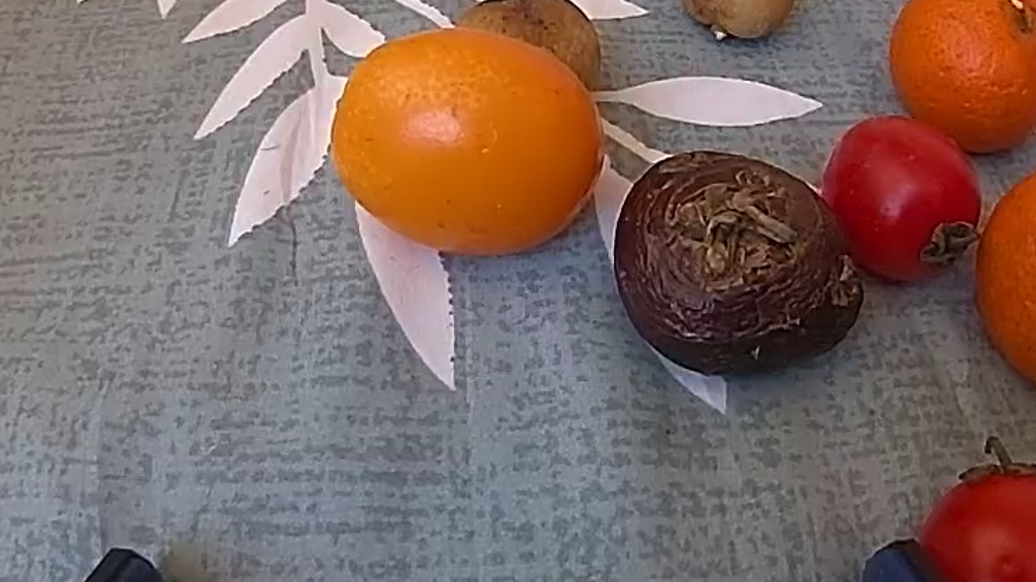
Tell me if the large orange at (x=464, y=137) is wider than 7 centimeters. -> no
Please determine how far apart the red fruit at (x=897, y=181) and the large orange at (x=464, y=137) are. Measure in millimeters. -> 71 millimeters
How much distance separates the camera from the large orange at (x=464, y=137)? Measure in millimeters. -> 125 millimeters
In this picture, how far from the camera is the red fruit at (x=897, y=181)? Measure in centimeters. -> 13.1 centimeters
